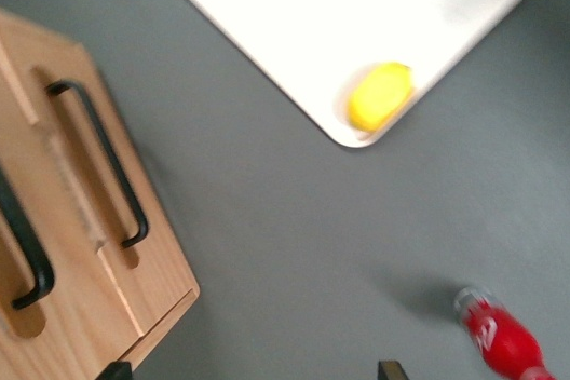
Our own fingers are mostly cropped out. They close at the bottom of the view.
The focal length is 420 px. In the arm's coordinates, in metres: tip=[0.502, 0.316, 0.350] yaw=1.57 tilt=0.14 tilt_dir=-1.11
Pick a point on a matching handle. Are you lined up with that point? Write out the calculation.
Matching handle: pixel (14, 214)
Spot straight below the gripper: (307, 212)
Error right in the picture ~ -0.173 m
Error up in the picture ~ 0.043 m
Picture right, in the arm's axes = (cos(yaw), sin(yaw)) = (cos(1.57), sin(1.57)) = (0.001, 1.000)
Picture up, in the arm's axes = (-sin(yaw), cos(yaw)) = (-1.000, 0.001)
Move = error right * picture right + error up * picture up = -0.173 * (0.001, 1.000) + 0.043 * (-1.000, 0.001) = (-0.043, -0.173) m
Goal = tip + move = (0.502, 0.316) + (-0.043, -0.173) = (0.459, 0.143) m
Distance to move = sqrt((-0.043)**2 + (-0.173)**2) = 0.178 m
Lined up (within 0.02 m)? 0.178 >= 0.02, so no
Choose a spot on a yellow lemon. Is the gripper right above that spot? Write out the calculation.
Yellow lemon: pixel (383, 91)
Spot straight below the gripper: (307, 212)
Error right in the picture ~ 0.084 m
Error up in the picture ~ 0.136 m
Picture right, in the arm's axes = (cos(yaw), sin(yaw)) = (cos(1.57), sin(1.57)) = (0.001, 1.000)
Picture up, in the arm's axes = (-sin(yaw), cos(yaw)) = (-1.000, 0.001)
Move = error right * picture right + error up * picture up = 0.084 * (0.001, 1.000) + 0.136 * (-1.000, 0.001) = (-0.136, 0.084) m
Goal = tip + move = (0.502, 0.316) + (-0.136, 0.084) = (0.366, 0.400) m
Distance to move = sqrt((-0.136)**2 + 0.084**2) = 0.160 m
Lined up (within 0.02 m)? 0.160 >= 0.02, so no
